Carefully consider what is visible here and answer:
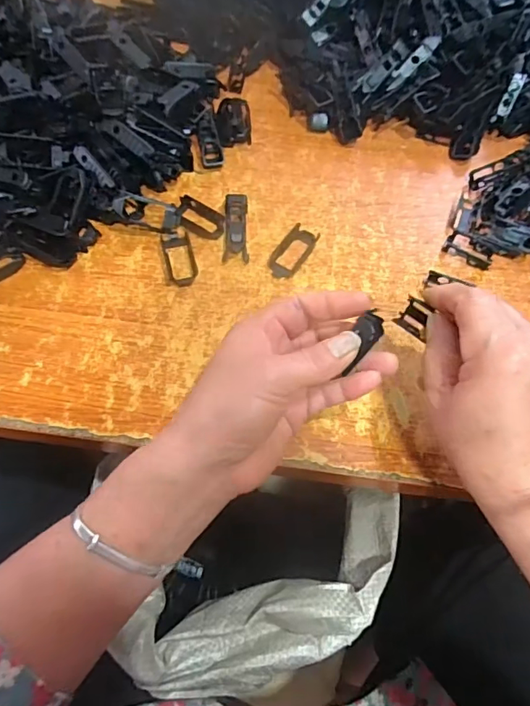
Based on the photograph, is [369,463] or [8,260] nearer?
[369,463]

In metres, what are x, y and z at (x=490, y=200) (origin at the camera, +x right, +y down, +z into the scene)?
(0.191, -0.129, 0.413)

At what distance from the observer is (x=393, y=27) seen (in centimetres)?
46.7

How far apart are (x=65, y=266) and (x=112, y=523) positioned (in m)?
0.22

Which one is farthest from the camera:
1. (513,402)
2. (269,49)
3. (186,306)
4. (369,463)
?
(269,49)

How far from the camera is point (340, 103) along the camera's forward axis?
1.455 ft

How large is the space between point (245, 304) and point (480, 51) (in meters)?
0.33

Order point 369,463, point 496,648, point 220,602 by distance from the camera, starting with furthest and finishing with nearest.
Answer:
point 496,648 → point 220,602 → point 369,463

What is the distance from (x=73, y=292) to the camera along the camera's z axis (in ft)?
1.20

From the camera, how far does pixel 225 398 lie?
0.814 ft

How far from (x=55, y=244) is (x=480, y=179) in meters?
0.37

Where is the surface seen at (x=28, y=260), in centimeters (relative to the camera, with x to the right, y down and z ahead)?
(-18.2, -7.1, 37.4)

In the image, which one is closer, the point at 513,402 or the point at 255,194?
the point at 513,402

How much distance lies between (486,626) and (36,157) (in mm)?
563

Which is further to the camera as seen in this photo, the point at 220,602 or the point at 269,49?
the point at 269,49

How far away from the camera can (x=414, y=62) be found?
17.67 inches

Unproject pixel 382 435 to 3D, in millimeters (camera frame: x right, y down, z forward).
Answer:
(78, 55, 325)

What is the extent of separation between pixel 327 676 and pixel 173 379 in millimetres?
613

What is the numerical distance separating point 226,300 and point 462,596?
0.36 m

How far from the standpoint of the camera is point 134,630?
38.6 centimetres

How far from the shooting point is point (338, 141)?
1.491 ft

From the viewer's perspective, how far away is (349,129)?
17.68 inches

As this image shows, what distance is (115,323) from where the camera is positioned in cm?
35.5
